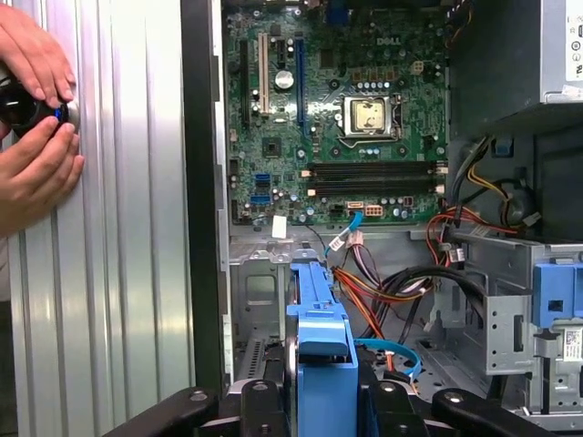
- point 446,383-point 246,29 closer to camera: point 446,383
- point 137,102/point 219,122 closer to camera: point 219,122
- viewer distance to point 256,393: 10 cm
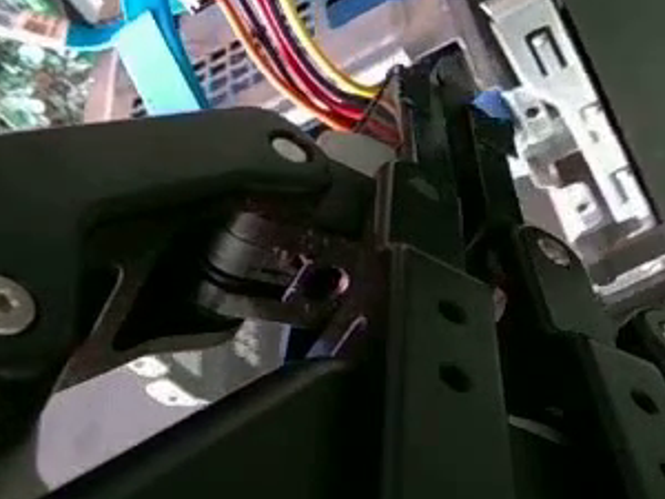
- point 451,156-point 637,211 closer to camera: point 451,156
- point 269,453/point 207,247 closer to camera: point 269,453
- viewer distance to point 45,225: 8 cm
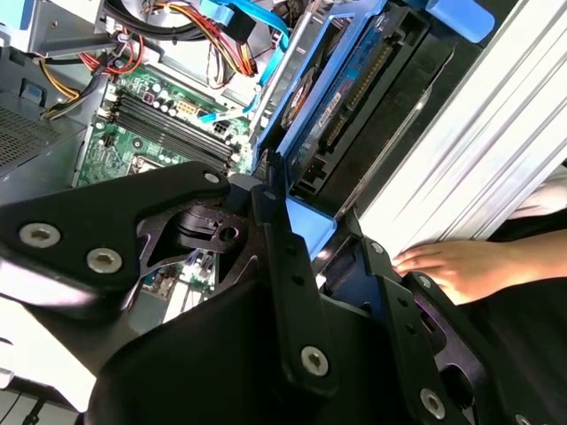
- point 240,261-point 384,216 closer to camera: point 240,261
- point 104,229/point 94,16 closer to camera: point 104,229
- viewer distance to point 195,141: 39 cm
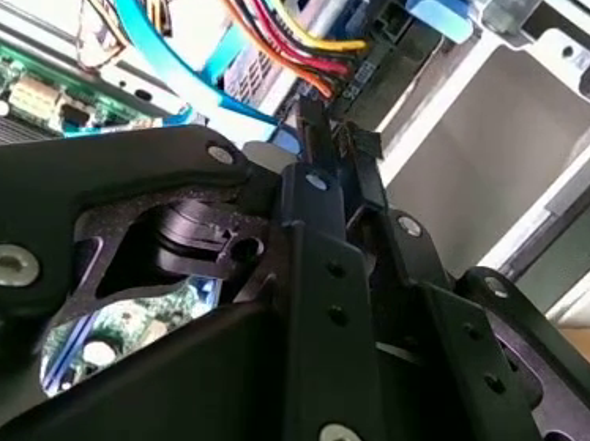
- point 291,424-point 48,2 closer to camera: point 291,424
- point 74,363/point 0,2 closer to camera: point 0,2
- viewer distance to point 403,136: 18 cm
